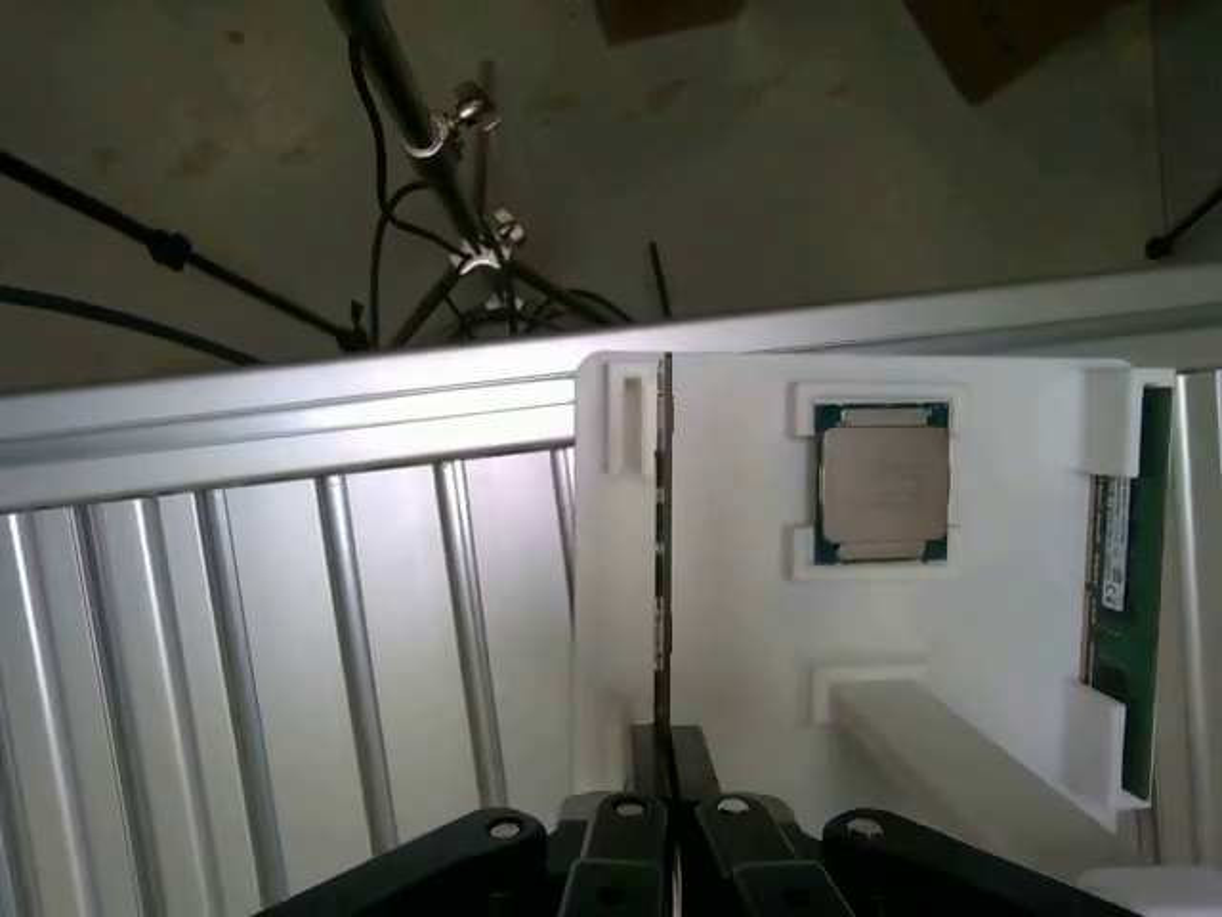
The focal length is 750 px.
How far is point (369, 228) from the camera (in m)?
1.052
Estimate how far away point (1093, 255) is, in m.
1.133
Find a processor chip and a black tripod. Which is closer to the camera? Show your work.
Processor chip: pixel (884, 453), depth ≈ 24.2 cm
Black tripod: pixel (1159, 247), depth ≈ 113.3 cm
Depths: 24.2 < 113.3
Answer: processor chip
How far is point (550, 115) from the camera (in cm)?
106.7
